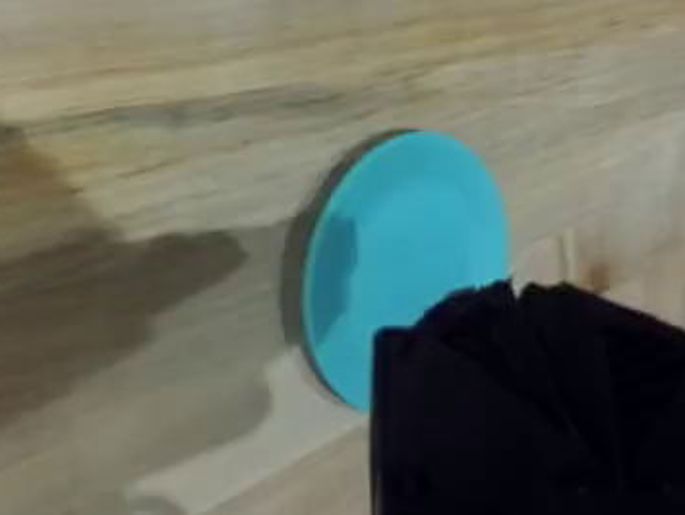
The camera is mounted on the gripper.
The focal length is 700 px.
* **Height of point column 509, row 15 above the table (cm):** 0.0
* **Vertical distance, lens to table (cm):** 19.9
